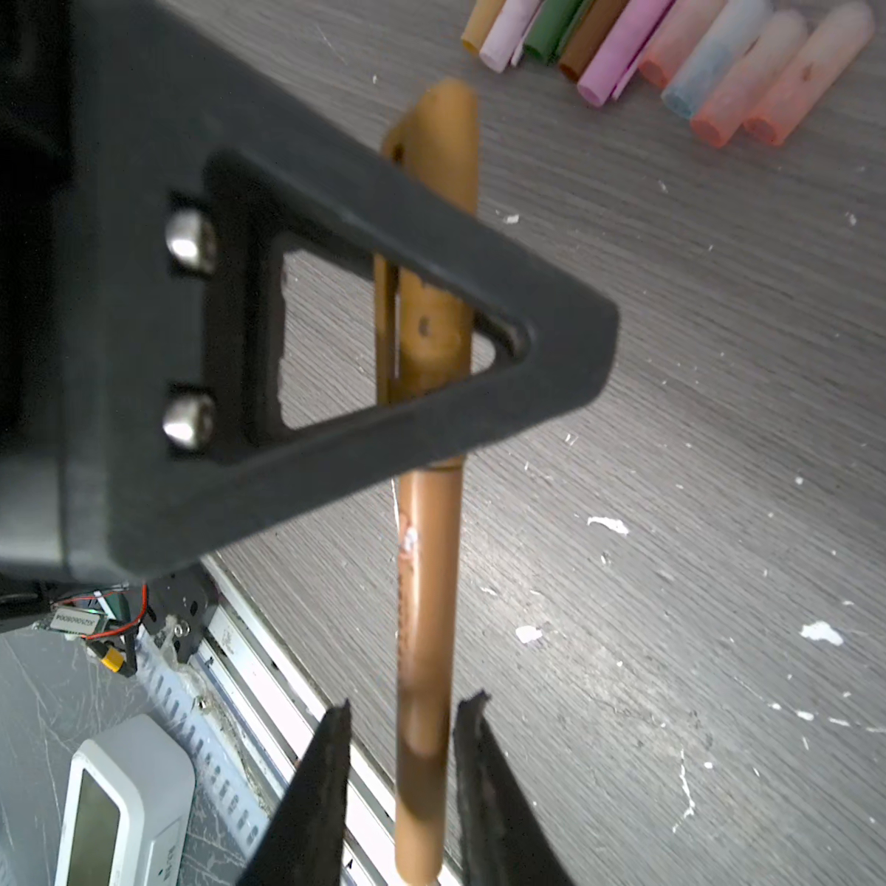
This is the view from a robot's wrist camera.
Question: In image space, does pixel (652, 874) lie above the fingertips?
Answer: no

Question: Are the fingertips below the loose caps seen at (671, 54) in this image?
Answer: yes

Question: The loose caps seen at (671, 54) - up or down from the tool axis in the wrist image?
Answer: up

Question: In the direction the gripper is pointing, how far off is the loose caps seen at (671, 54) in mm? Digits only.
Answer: 162

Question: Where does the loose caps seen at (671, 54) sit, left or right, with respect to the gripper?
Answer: right

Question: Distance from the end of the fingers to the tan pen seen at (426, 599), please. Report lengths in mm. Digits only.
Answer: 27

